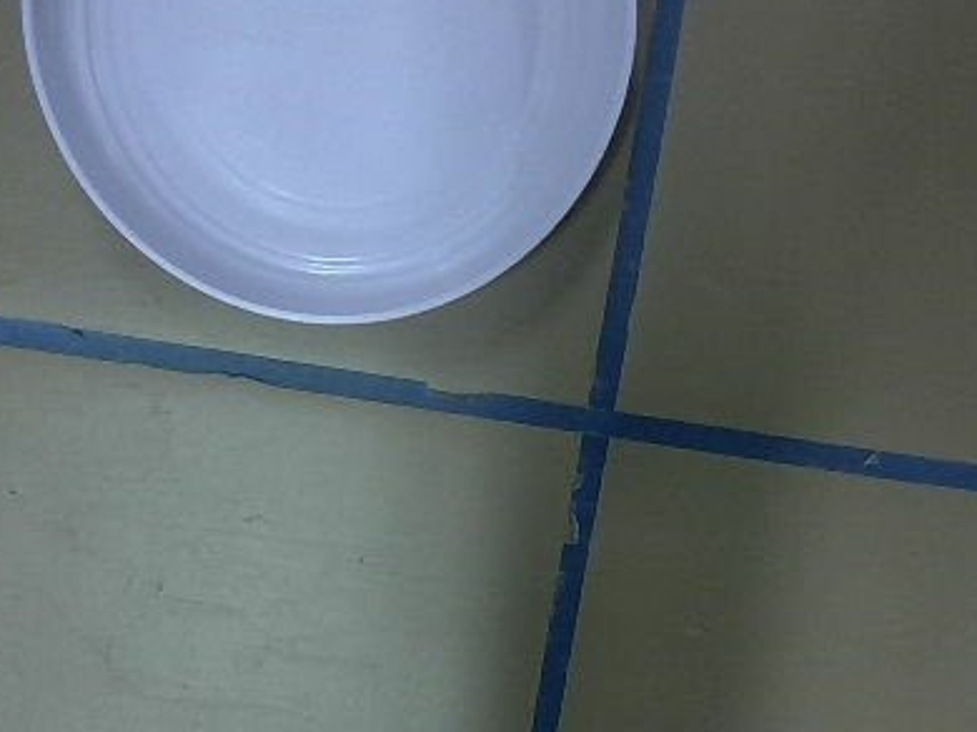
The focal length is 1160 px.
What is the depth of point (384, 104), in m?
0.40
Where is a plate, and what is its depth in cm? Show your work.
Position in the image: (336, 101)
Edges: (43, 106), (620, 106)
Apparent size = 620 - 43 = 577 px
Physical size: about 19.2 cm
Distance from the camera = focal length * physical size / apparent size = 1160 * 19.2 / 577 = 38.6 cm
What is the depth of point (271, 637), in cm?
44.3
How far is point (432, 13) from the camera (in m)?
0.40
